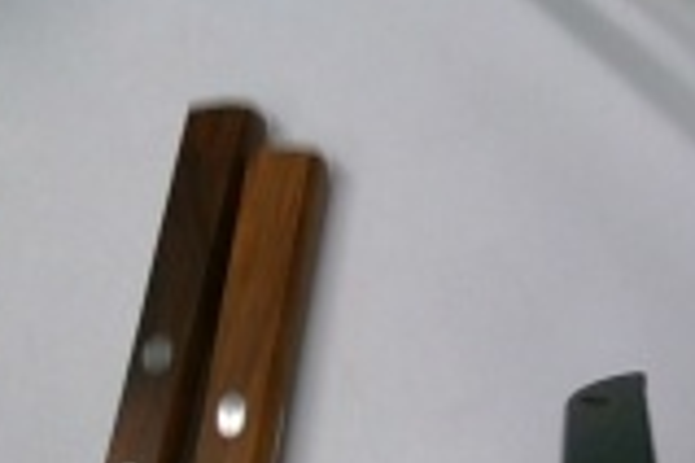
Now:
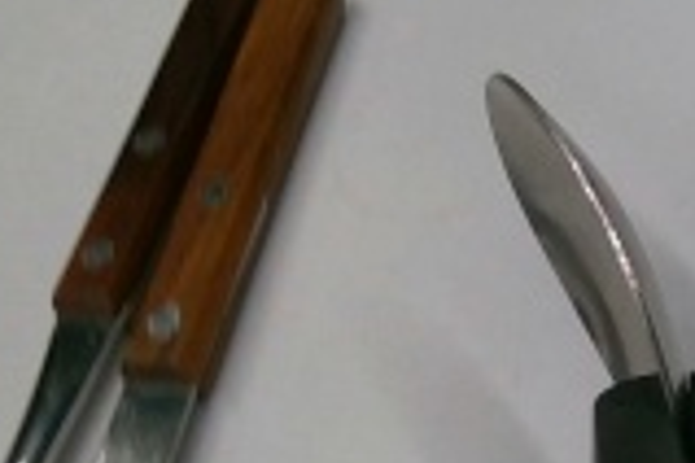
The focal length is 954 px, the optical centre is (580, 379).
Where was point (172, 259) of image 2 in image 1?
out of view
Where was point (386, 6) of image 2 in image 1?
[371, 168]
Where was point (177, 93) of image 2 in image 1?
[177, 298]
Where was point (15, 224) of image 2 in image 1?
[30, 433]
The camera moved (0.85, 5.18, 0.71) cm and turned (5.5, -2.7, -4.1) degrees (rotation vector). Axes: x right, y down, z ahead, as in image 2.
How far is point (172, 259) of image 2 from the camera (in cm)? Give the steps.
Same point in image 1: out of view, so can't triangulate
Depth by eye ≈ 16.3 cm
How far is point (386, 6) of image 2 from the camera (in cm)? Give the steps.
Same point in image 1: (371, 168)
Lens distortion: small
Corrected for the turn = (371, 168) rotated by (-5.5, 2.7, 4.1) degrees = (433, 251)
Shift in y = 251 − 6 = 245 px
Pixels from centre = 251 − 379 = -128 px
Depth = (focal length × move down − pixels from centre × move ahead) / shift = (954 × 5.18 − (-128) × 0.71) / 245 = (4941.72 − (-90.88)) / 245 = 5032.6 / 245 = 20.5 cm
